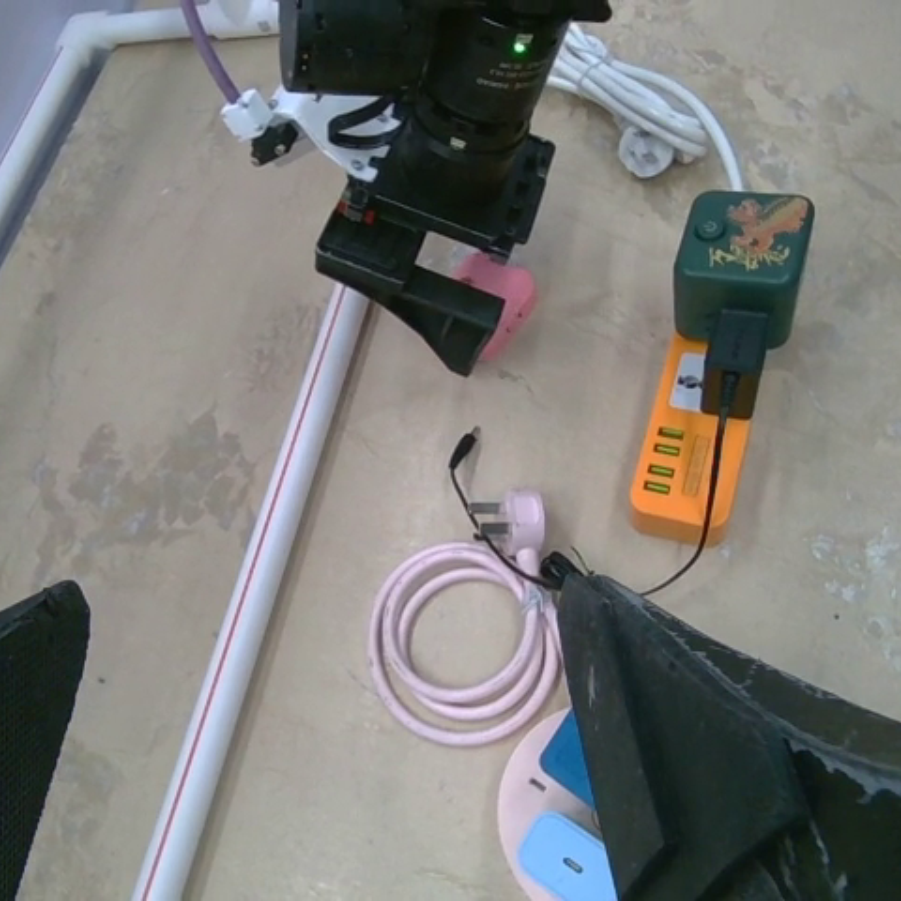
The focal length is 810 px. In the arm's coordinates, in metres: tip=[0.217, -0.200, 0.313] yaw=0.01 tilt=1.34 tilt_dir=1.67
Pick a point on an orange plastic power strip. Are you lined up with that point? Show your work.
Orange plastic power strip: at (678, 445)
Where the gripper would land if lowered vertically: (565, 769)
Error right in the picture ≈ 0.078 m
Error up in the picture ≈ 0.151 m
Picture right, in the arm's axes = (cos(yaw), sin(yaw)) = (cos(0.01), sin(0.01)) = (1.000, 0.010)
Picture up, in the arm's axes = (-sin(yaw), cos(yaw)) = (-0.010, 1.000)
Move = error right · picture right + error up · picture up = 0.078 · (1.000, 0.010) + 0.151 · (-0.010, 1.000) = (0.076, 0.152) m
Goal = tip + move = (0.217, -0.200) + (0.076, 0.152) = (0.293, -0.048) m
Distance to move = √(0.076² + 0.152²) = 0.170 m
Lined up (within 0.02 m)? 0.170 ≥ 0.02, so no
